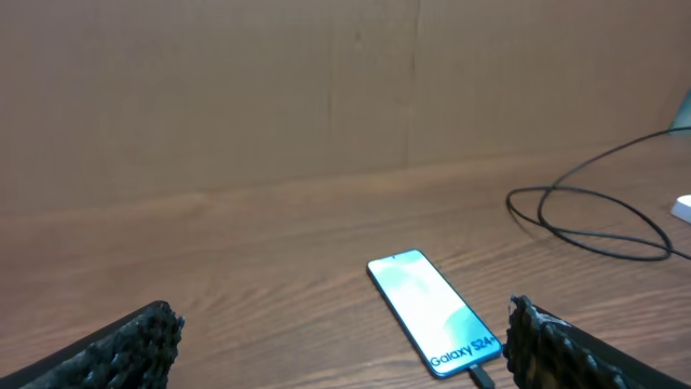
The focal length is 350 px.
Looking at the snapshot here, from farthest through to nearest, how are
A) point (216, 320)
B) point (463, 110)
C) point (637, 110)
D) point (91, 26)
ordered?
point (637, 110) → point (463, 110) → point (91, 26) → point (216, 320)

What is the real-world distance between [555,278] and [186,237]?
0.482m

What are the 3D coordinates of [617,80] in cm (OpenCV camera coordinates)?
(56.3, -23.8, 72.2)

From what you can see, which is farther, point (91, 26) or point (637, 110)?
point (637, 110)

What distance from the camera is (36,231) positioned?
1.644ft

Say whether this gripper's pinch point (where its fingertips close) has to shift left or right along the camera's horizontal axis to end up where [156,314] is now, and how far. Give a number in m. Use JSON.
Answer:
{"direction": "left", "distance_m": 0.046}

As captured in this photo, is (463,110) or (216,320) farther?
(463,110)

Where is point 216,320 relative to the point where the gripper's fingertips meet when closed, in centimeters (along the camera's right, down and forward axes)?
(-13.5, 9.7, 27.0)

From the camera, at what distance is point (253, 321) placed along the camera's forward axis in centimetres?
36.3

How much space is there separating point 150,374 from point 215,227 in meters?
0.449

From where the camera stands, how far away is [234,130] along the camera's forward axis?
0.568 metres

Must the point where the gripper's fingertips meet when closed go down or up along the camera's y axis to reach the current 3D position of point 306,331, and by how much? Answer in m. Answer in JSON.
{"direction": "down", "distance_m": 0.103}

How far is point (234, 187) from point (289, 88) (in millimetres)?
196

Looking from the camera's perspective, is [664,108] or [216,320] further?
[664,108]

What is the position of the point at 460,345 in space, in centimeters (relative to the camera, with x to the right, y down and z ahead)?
(10.7, 14.1, 32.9)

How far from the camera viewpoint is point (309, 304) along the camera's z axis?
0.385 meters

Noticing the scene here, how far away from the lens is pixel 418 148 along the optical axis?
26.51 inches

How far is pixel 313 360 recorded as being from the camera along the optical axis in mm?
325

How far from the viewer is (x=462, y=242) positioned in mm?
478

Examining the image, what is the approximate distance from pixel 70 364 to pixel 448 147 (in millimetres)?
687

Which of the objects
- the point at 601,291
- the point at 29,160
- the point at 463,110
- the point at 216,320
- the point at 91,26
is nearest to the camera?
the point at 216,320

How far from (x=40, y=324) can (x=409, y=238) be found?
0.430 m

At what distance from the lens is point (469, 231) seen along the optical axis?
0.498 m

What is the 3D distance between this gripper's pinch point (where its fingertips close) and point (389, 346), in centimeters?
27.1

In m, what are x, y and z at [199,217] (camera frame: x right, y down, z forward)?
(-0.223, 0.034, 0.530)

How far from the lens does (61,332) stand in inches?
13.87

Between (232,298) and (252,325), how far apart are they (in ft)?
0.157
